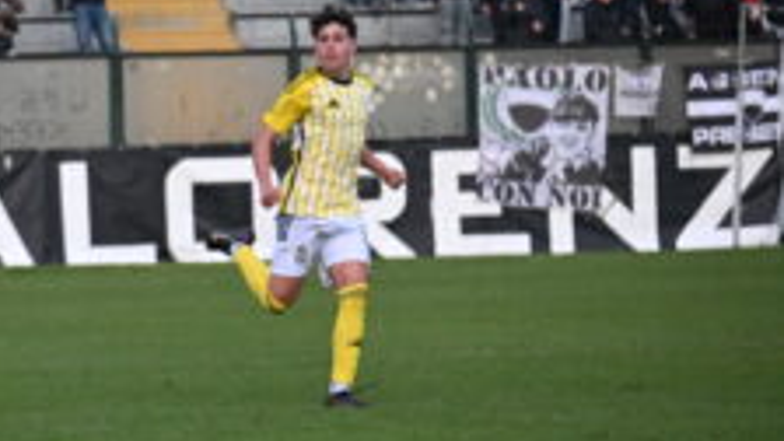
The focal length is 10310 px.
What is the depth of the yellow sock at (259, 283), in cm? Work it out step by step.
Endpoints: (241, 244), (276, 313)
Real size ≈ 34.1 cm
Size in the image = √((276 − 241)² + (313 − 244)²) = 77 px
Depth = focal length × real size / size in the image = 10310 × 34.1 / 77 = 4565.9 cm
